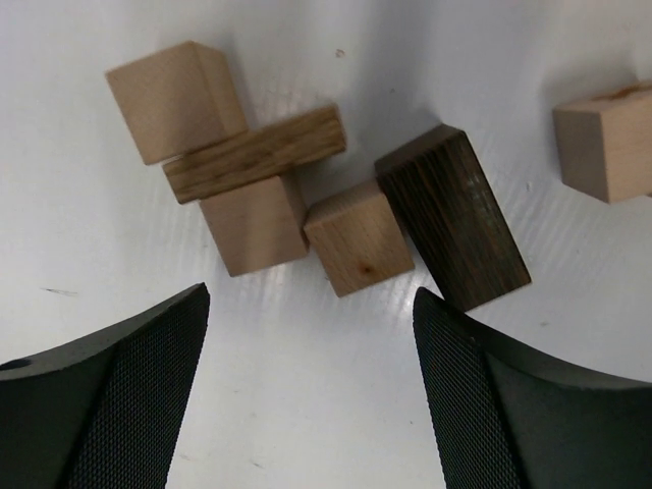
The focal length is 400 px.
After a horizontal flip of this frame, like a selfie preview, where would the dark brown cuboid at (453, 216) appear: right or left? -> Left.
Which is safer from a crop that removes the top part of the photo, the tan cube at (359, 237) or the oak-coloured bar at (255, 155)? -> The tan cube.
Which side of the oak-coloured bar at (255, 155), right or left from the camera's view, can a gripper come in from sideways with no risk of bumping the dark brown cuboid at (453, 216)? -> Left.
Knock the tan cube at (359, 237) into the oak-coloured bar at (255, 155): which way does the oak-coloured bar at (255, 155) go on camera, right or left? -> Left.
